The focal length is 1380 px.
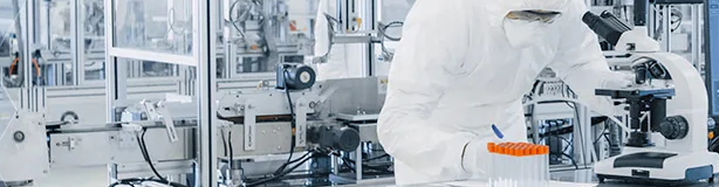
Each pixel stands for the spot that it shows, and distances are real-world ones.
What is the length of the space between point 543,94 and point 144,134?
55.4 inches

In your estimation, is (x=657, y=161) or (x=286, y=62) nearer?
(x=657, y=161)

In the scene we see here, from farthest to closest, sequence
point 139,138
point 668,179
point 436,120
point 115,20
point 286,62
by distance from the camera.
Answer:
point 286,62
point 115,20
point 139,138
point 436,120
point 668,179

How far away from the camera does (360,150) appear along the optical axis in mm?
4287

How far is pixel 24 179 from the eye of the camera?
3.50 meters

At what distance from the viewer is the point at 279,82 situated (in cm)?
422

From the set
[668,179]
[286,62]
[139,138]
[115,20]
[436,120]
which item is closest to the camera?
[668,179]

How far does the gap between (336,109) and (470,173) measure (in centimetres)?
141

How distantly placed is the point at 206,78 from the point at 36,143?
696mm

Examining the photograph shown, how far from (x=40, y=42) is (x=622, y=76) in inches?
212

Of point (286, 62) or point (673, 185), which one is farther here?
point (286, 62)

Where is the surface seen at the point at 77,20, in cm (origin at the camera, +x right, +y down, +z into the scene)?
(-148, -39, 739)

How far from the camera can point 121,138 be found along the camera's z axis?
402cm

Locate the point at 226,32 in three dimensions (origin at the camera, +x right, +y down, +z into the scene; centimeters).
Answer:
(-50, -23, 530)

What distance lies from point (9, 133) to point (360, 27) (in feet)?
4.43

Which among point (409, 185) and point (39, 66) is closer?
point (409, 185)

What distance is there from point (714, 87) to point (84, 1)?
18.3 ft

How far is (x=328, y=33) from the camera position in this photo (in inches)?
174

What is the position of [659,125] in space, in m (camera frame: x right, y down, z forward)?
(0.61, 0.07, 2.79)

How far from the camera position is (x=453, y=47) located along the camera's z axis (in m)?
3.31

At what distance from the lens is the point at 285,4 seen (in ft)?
25.3

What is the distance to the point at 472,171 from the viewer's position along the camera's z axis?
9.61 feet

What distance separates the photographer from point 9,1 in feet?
25.1
